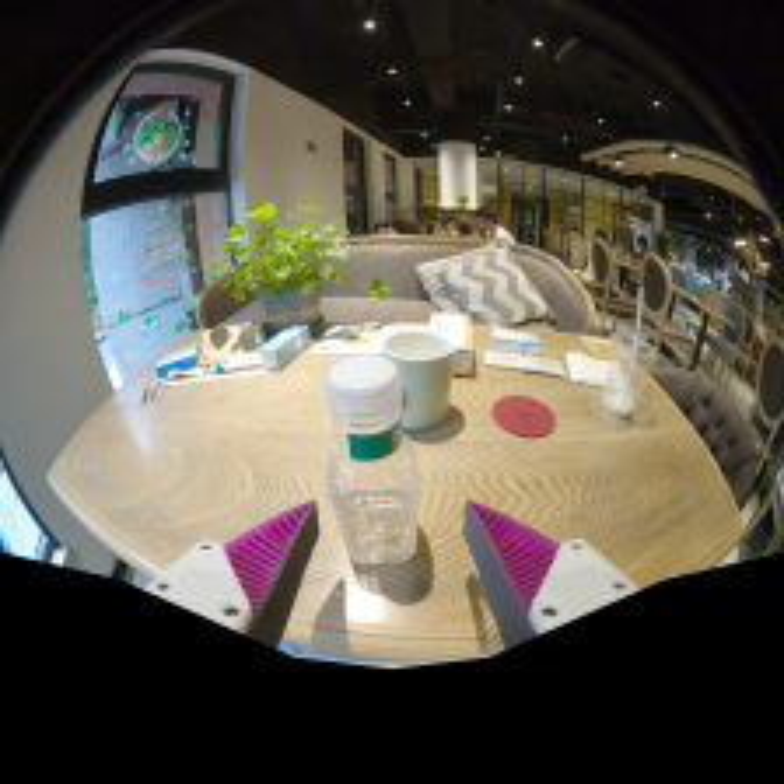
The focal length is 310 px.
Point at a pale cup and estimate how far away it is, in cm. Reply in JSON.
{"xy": [421, 376], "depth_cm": 32.0}
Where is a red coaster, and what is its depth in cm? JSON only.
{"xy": [526, 414], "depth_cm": 38.1}
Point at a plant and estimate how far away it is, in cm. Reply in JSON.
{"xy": [278, 257], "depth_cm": 50.8}
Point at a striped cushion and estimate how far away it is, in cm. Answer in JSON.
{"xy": [484, 288], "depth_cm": 119.5}
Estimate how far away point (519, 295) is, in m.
1.186
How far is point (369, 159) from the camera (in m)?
3.739
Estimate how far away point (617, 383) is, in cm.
35.1
